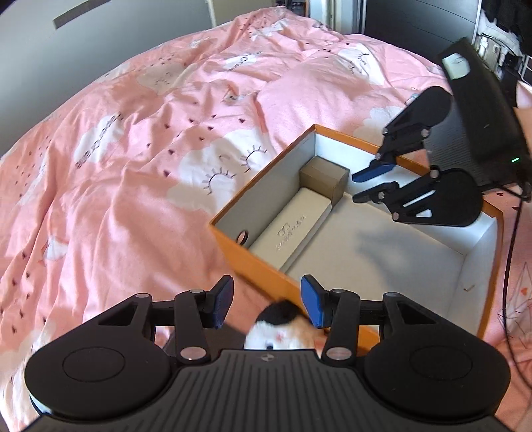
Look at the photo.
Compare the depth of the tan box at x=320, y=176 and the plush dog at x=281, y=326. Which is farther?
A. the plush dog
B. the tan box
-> B
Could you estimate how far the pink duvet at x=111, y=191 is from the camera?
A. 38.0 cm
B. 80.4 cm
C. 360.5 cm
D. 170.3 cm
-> A
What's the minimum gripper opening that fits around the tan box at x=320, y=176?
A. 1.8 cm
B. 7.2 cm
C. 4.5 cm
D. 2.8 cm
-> B
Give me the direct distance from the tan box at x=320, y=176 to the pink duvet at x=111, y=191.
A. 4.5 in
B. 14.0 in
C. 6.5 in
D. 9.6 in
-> B
